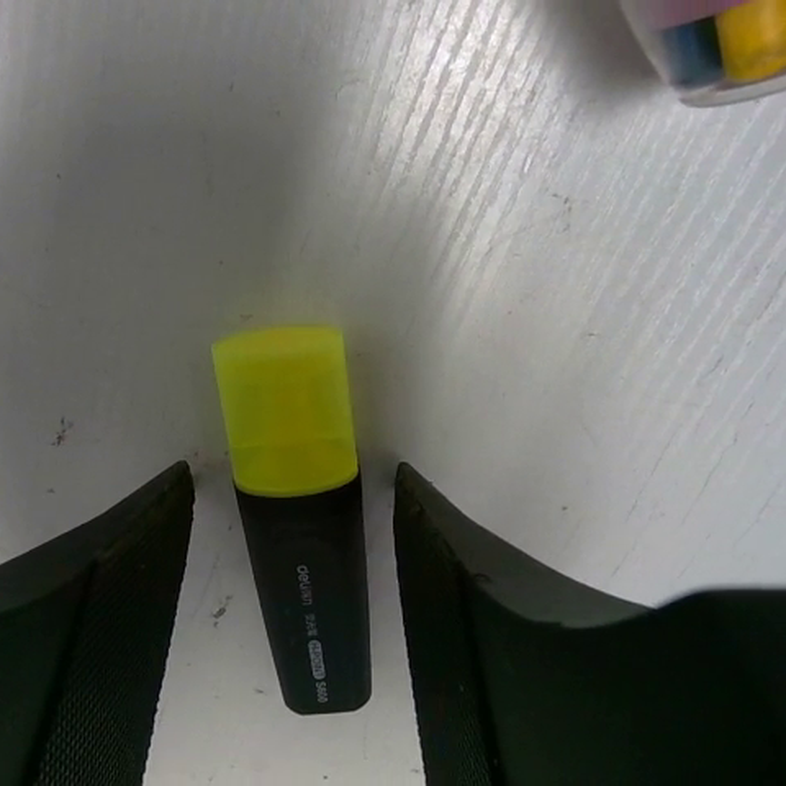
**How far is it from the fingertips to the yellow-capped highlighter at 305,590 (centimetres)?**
3 centimeters

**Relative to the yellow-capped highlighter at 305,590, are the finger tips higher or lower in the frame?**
higher

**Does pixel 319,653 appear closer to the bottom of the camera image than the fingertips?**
yes

